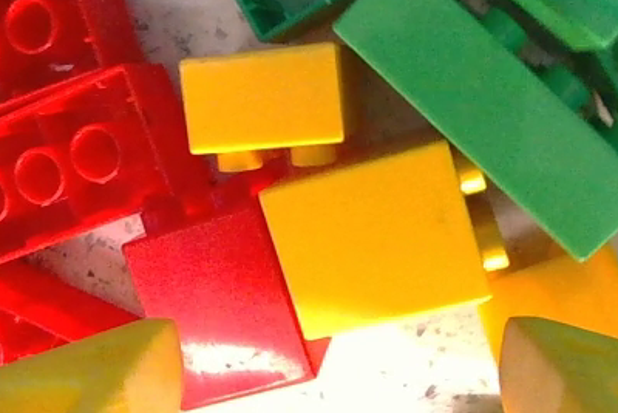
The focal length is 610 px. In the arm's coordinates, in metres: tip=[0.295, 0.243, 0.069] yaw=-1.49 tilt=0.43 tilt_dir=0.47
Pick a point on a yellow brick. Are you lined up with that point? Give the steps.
Yellow brick: at (368, 235)
Where the gripper would land: (362, 295)
Offset right in the image ≈ 0.001 m
Offset up in the image ≈ 0.012 m
Image right, in the arm's axes = (cos(yaw), sin(yaw)) = (cos(-1.49), sin(-1.49)) = (0.081, -0.997)
Image up, in the arm's axes = (-sin(yaw), cos(yaw)) = (0.997, 0.081)
Move = offset right · image right + offset up · image up = 0.001 · (0.081, -0.997) + 0.012 · (0.997, 0.081) = (0.012, 0.000) m
New position = tip + move = (0.295, 0.243) + (0.012, 0.000) = (0.307, 0.243) m
Distance to move = √(0.012² + 0.000²) = 0.012 m
Lined up (within 0.02 m)? 0.012 < 0.02, so yes
